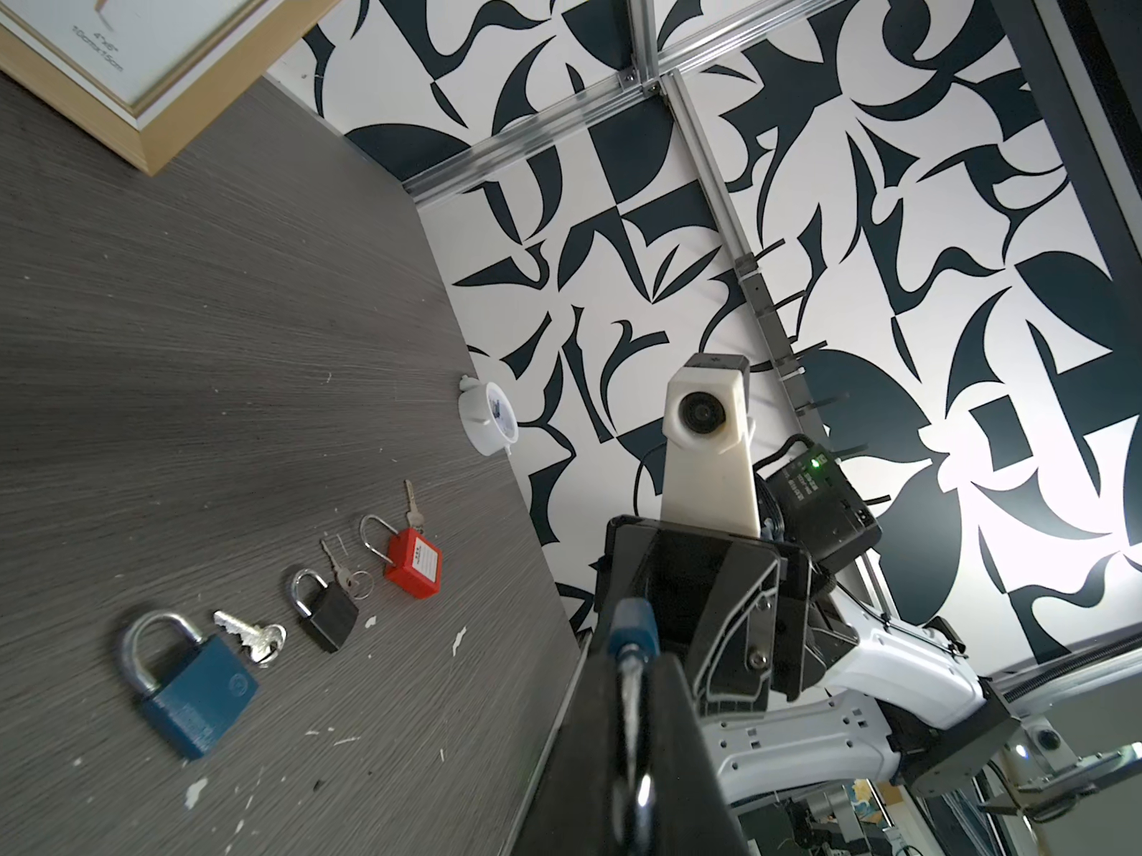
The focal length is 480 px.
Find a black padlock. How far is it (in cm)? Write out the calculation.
Pixel: (333, 614)
Opposite edges: (295, 574), (347, 636)
Size in pixels = √((347 - 295)² + (636 - 574)²) = 81 px
True size ≈ 5.0 cm
Distance from the camera = focal length × true size / size in pixels = 480 × 5.0 / 81 = 29.6 cm
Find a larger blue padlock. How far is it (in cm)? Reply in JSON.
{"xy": [189, 707], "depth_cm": 21.7}
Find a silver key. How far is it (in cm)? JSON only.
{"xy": [266, 638], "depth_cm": 27.1}
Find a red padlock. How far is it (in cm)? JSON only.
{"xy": [415, 560], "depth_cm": 39.6}
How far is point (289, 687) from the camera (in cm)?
27.7
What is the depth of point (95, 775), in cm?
19.0
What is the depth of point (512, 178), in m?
0.800
